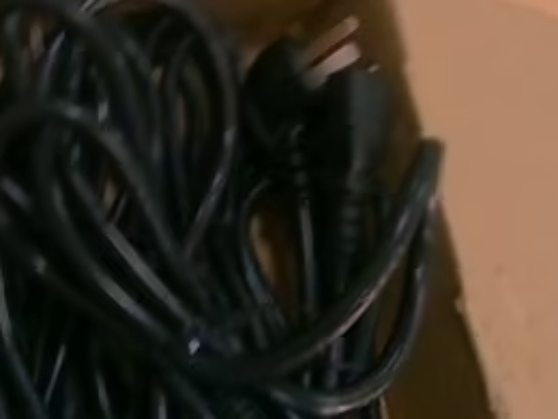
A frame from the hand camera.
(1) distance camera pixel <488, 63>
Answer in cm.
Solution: 33.1 centimetres
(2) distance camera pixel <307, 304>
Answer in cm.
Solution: 28.2 centimetres
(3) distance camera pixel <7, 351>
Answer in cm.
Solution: 22.4 centimetres
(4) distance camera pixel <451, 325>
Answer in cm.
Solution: 28.3 centimetres
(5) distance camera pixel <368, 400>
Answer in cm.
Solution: 23.3 centimetres
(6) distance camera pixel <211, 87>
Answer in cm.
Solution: 27.7 centimetres
